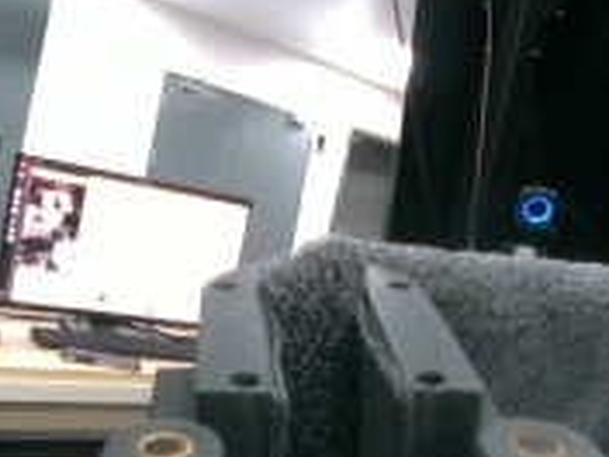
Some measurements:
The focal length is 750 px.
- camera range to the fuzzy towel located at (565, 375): 0.16m.
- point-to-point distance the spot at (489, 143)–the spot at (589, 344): 1.43m.
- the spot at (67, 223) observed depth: 1.71m.
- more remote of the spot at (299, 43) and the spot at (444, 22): The spot at (299, 43).
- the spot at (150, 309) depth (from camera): 1.84m.
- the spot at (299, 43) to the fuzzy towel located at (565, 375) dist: 5.09m.
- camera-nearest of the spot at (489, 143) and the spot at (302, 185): The spot at (489, 143).
